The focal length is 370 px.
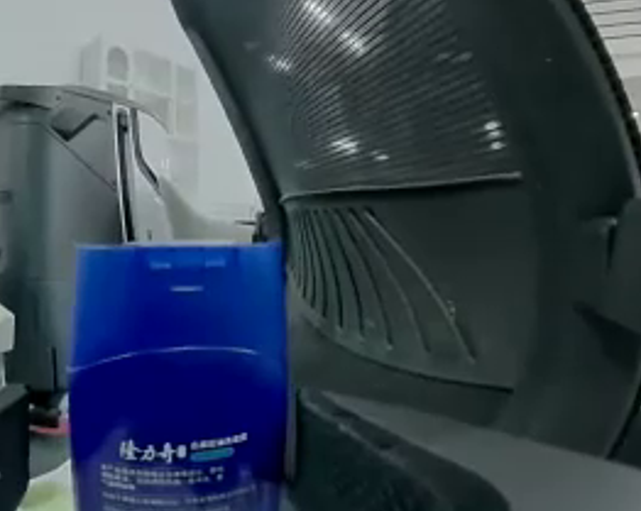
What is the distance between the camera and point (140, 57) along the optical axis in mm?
2172

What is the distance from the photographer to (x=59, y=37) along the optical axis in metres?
1.65

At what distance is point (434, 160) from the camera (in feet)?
0.62

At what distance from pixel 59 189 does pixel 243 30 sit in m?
0.81

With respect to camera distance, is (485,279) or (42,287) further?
(42,287)

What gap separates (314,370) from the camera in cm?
33.4

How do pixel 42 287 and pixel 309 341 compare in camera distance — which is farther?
pixel 42 287

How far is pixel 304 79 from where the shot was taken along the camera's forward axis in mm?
256

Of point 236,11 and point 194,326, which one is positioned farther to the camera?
point 236,11

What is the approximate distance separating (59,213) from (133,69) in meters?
1.83

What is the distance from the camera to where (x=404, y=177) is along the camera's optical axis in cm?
21.2

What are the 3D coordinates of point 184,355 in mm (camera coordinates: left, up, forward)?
(24, -20, 66)

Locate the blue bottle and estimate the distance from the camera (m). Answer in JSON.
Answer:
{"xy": [177, 458], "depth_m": 0.066}

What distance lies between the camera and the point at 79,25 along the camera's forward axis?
178.9 cm

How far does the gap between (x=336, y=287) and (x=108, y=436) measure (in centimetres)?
25.9

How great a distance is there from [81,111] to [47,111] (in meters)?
0.10

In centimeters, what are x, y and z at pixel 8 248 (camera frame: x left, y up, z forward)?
(82.6, 0.1, 76.1)

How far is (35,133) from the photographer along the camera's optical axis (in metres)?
0.75
